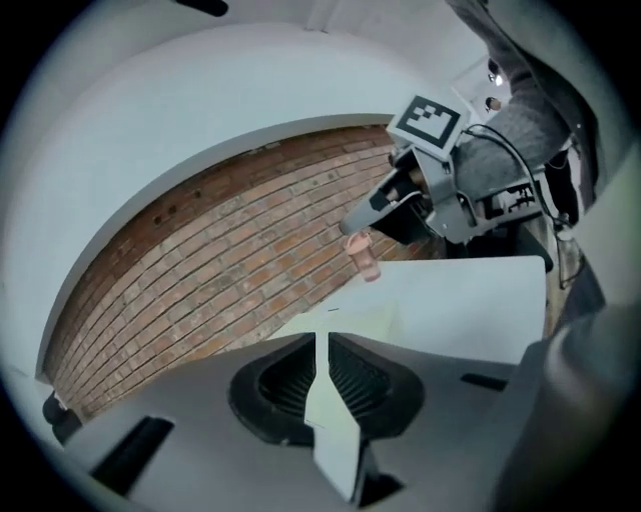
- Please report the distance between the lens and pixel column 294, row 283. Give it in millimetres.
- 570 mm.
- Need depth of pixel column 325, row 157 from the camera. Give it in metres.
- 0.640 m.
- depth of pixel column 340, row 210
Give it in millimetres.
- 649 mm.
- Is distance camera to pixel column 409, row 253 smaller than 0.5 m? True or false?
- False.
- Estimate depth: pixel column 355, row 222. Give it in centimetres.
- 18.2 cm.
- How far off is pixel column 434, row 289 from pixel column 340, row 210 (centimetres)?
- 48.3 cm.
